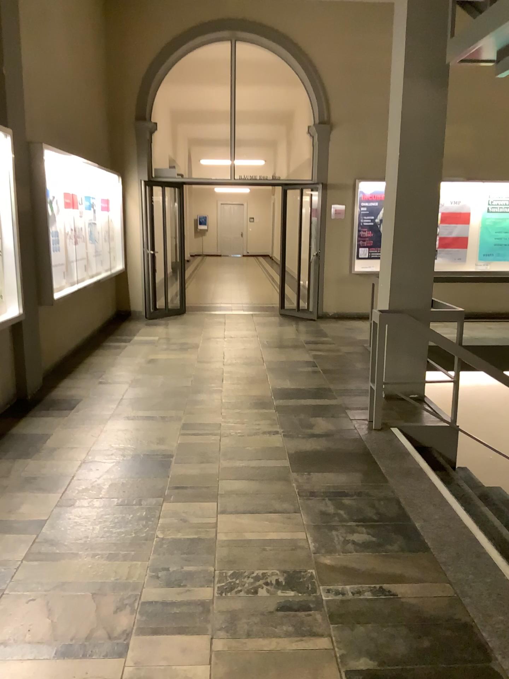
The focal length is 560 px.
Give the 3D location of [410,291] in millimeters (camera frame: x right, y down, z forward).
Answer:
(1226, -313, 4395)

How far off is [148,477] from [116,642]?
137 centimetres

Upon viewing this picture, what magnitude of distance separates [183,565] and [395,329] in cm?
241

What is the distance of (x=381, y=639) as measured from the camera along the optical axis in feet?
7.02

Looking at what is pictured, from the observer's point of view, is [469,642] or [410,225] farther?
[410,225]

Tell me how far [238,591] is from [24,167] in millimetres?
3666

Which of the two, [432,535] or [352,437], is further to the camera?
[352,437]

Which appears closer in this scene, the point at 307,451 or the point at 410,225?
the point at 307,451

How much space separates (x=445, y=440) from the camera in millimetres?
4348

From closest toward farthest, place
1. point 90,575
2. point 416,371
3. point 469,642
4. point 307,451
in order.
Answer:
point 469,642 < point 90,575 < point 307,451 < point 416,371

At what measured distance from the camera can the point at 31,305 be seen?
4.63 m

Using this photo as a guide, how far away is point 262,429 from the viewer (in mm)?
4258

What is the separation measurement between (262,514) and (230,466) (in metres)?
0.63

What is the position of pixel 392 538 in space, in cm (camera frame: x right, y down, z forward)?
(69, 103, 281)

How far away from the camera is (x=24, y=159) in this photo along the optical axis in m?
4.51

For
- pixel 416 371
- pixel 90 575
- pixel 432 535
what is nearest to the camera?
pixel 90 575

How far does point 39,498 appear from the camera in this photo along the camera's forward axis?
314 centimetres

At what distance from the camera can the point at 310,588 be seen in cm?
242

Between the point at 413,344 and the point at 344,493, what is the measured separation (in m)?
1.50

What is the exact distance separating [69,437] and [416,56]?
144 inches

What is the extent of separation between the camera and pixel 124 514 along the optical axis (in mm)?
2988

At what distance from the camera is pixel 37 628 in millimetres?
2166

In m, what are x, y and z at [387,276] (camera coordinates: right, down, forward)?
(1.03, -0.43, 4.37)
